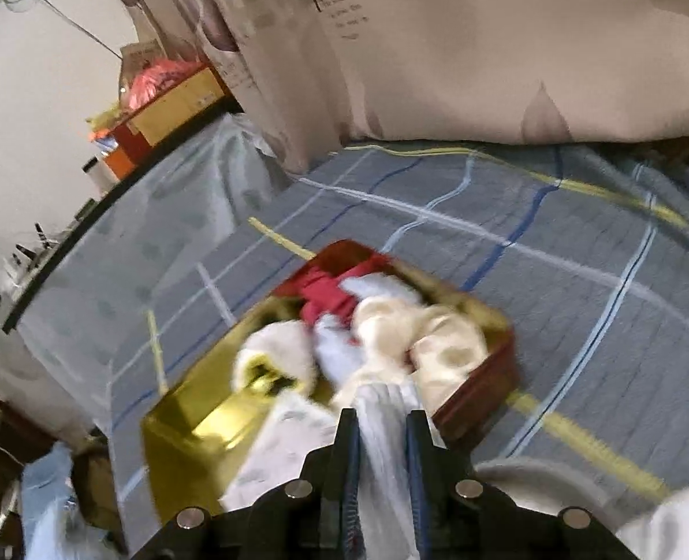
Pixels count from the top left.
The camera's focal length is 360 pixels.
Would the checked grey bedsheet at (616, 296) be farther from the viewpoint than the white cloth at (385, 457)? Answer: yep
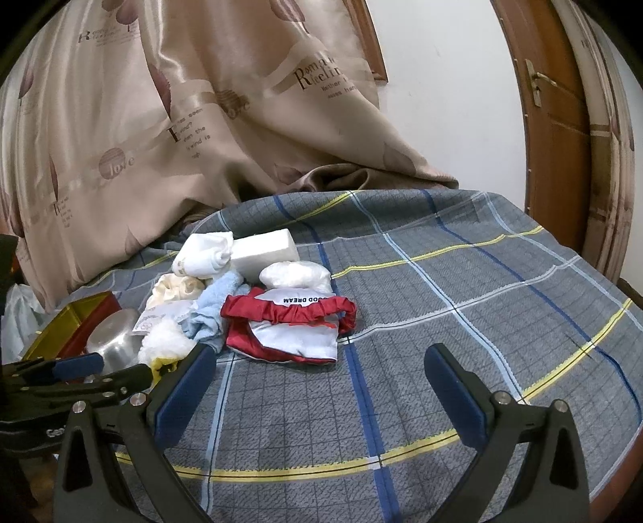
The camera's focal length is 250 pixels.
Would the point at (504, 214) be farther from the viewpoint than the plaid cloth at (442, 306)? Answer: yep
